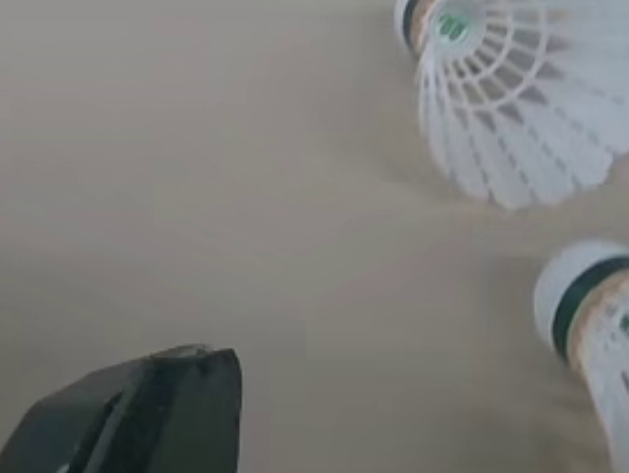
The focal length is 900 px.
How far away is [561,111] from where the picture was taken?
199mm

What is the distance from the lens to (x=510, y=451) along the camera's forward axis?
140 mm

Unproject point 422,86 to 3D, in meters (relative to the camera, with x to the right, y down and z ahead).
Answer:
(0.024, -0.033, 0.203)

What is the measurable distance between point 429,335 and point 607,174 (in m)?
0.07

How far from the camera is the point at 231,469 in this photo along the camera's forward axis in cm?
9.6

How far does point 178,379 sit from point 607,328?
7.9 centimetres

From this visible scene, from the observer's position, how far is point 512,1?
0.20 m

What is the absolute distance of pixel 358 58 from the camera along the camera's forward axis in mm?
237

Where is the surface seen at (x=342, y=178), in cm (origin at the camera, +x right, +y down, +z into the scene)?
(0.6, -1.2, 20.3)

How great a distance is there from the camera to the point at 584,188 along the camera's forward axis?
195 mm

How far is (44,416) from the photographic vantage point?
0.08 m

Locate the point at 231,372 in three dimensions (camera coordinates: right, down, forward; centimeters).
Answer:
(-0.9, 1.5, 10.0)

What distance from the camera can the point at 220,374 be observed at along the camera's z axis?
0.316ft

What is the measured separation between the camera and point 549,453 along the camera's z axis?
0.455 feet
